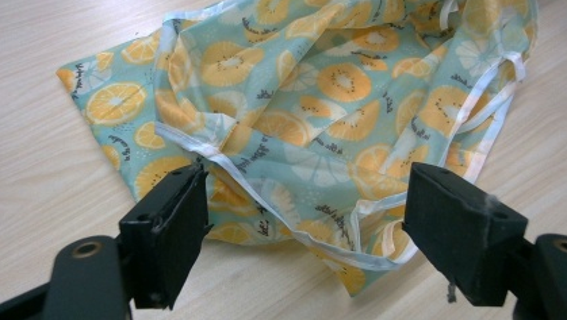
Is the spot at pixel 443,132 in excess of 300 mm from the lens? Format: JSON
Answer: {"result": false}
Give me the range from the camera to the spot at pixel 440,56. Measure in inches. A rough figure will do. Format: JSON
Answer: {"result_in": 9}
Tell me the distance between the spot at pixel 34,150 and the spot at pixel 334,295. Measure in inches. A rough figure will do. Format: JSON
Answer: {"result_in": 11}
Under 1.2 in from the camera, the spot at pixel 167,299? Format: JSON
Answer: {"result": false}
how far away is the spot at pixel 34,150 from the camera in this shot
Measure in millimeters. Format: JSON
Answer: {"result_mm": 248}
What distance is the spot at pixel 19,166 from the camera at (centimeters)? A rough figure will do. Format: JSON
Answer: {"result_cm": 24}
